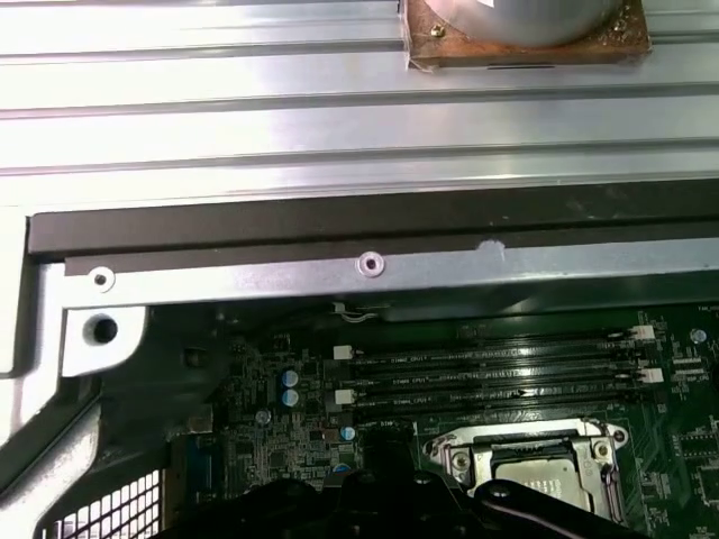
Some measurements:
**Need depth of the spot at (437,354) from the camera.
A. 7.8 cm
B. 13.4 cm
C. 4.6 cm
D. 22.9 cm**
D

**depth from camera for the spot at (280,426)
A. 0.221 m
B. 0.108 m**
A

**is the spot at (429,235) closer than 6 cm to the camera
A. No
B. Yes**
A

